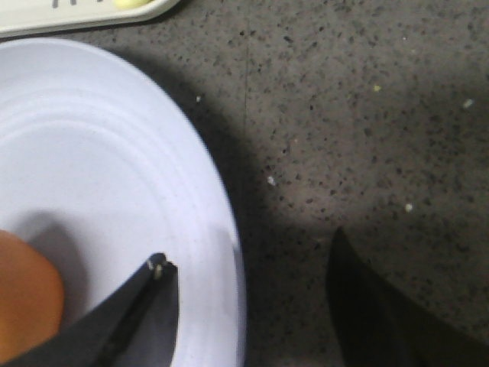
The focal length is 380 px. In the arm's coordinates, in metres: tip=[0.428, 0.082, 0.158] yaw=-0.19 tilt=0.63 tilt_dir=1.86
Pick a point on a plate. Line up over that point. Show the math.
Plate: at (111, 183)
Where the gripper would land: (282, 270)
Offset right in the picture ≈ -0.079 m
Offset up in the picture ≈ 0.041 m
Picture right, in the arm's axes = (cos(yaw), sin(yaw)) = (cos(-0.19), sin(-0.19)) = (0.982, -0.189)
Picture up, in the arm's axes = (-sin(yaw), cos(yaw)) = (0.189, 0.982)
Move = offset right * picture right + offset up * picture up = -0.079 * (0.982, -0.189) + 0.041 * (0.189, 0.982) = (-0.070, 0.055) m
Target = tip + move = (0.428, 0.082) + (-0.070, 0.055) = (0.358, 0.137) m
Length of the move = sqrt((-0.070)^2 + 0.055^2) = 0.089 m
Lined up before the move (within 0.02 m)? 0.089 >= 0.02, so no
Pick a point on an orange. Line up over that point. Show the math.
Orange: at (31, 284)
Where the gripper would land: (282, 270)
Offset right in the picture ≈ -0.094 m
Offset up in the picture ≈ -0.004 m
Picture right, in the arm's axes = (cos(yaw), sin(yaw)) = (cos(-0.19), sin(-0.19)) = (0.982, -0.189)
Picture up, in the arm's axes = (-sin(yaw), cos(yaw)) = (0.189, 0.982)
Move = offset right * picture right + offset up * picture up = -0.094 * (0.982, -0.189) + (-0.004) * (0.189, 0.982) = (-0.093, 0.014) m
Target = tip + move = (0.428, 0.082) + (-0.093, 0.014) = (0.335, 0.096) m
Length of the move = sqrt((-0.093)^2 + 0.014^2) = 0.094 m
Lined up before the move (within 0.02 m)? 0.094 >= 0.02, so no
